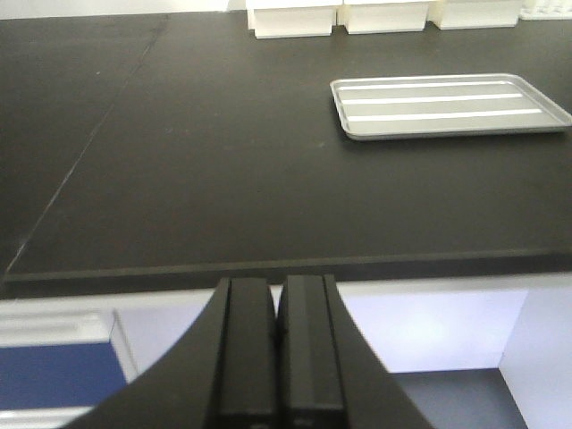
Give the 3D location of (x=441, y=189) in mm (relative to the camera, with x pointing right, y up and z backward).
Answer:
(145, 5, -385)

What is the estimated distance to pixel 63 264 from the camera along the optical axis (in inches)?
12.99

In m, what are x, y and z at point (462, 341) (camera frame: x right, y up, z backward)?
(0.451, -0.353, -1.068)

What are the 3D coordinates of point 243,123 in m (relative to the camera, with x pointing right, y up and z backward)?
(-0.036, 0.082, -0.500)

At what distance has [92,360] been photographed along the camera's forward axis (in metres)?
0.41

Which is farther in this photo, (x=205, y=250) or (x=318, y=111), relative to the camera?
(x=318, y=111)

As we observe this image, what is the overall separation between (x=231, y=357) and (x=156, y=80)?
584 millimetres

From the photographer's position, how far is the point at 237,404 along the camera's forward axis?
0.252 feet

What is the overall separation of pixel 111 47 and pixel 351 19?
1.332ft

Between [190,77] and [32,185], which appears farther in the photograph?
[190,77]

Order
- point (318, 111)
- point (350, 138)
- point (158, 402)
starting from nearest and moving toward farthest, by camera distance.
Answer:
point (158, 402), point (350, 138), point (318, 111)

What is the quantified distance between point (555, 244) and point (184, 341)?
32.7 cm

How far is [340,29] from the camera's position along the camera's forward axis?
30.50 inches

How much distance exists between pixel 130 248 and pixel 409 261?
21.1cm

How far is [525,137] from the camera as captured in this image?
1.480ft

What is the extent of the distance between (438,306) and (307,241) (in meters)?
0.76

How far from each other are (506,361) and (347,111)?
846 mm

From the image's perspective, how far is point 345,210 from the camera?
1.206ft

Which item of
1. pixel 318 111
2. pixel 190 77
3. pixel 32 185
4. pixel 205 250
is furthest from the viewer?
pixel 190 77

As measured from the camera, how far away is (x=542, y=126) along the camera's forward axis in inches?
17.69

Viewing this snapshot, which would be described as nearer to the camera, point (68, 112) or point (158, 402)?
point (158, 402)

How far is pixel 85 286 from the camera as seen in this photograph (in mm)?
323

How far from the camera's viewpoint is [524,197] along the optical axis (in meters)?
0.37
